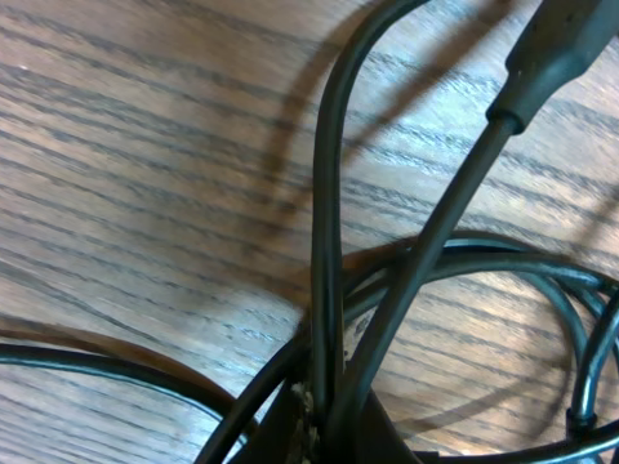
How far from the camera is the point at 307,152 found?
0.324 feet

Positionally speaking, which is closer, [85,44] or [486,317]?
[85,44]

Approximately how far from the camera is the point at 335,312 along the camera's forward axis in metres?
0.084

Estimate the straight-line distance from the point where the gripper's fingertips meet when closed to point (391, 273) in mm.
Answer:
30

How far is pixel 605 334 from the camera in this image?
107 millimetres

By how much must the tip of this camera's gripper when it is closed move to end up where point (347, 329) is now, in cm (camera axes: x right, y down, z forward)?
(0.5, -0.9, 1.3)

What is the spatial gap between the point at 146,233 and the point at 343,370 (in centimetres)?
5.7

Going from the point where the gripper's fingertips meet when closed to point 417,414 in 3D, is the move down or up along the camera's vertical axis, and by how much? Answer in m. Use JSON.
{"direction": "down", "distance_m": 0.019}

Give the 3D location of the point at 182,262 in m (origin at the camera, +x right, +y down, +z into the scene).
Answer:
(-0.031, 0.007, 0.104)

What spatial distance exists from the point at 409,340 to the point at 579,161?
64 mm

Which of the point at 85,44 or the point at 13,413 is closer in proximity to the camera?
the point at 85,44

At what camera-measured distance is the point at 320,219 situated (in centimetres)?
9.1

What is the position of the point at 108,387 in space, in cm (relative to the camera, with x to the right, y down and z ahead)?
(-5.3, 4.1, 11.3)

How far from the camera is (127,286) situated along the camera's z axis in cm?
10.6

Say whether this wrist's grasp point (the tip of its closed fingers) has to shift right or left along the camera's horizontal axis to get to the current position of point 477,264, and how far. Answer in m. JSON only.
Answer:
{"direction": "right", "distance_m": 0.038}

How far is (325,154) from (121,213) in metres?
0.050

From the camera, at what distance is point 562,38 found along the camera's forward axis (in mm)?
71

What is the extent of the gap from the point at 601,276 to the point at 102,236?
0.423ft

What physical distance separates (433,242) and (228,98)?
55mm

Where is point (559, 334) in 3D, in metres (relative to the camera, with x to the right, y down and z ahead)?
(0.071, 0.029, 0.115)

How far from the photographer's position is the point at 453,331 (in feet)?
0.370

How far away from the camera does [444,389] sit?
118mm

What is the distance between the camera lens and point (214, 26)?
0.091m

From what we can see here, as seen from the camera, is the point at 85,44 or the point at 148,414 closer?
the point at 85,44
